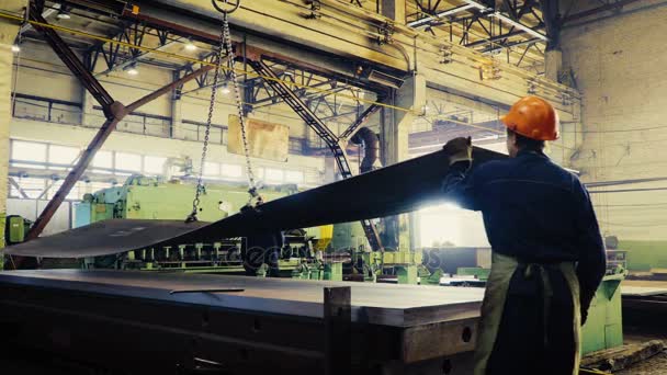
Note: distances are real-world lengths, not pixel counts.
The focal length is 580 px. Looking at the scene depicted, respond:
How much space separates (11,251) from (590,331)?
5.09 metres

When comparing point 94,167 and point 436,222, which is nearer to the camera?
point 94,167

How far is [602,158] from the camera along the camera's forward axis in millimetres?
15047

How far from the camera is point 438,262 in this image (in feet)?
40.7

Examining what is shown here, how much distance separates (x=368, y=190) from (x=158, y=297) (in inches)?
44.7

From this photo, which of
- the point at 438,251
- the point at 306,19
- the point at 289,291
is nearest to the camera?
the point at 289,291

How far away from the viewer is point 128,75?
18.7 m

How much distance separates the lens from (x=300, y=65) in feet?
33.1

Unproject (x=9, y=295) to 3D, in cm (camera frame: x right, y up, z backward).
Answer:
(-225, -75, -403)

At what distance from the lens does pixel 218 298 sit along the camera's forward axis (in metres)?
2.47

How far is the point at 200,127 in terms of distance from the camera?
20578mm

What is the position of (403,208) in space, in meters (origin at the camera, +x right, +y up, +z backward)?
(0.39, -0.12, -3.26)

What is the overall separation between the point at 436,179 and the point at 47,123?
16457mm

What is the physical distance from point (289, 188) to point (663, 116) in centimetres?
975

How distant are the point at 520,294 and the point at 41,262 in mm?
6839

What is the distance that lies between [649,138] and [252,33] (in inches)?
411

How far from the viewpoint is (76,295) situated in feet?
10.9

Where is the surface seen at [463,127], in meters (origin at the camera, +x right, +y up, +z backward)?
(4.48, 2.06, -20.06)

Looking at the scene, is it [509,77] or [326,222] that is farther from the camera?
[509,77]

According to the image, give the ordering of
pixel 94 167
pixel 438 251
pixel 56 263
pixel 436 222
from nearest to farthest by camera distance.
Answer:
pixel 56 263 < pixel 438 251 < pixel 94 167 < pixel 436 222

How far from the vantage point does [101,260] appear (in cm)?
732

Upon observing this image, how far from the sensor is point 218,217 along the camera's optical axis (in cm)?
891

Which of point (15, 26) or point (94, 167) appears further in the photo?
point (94, 167)
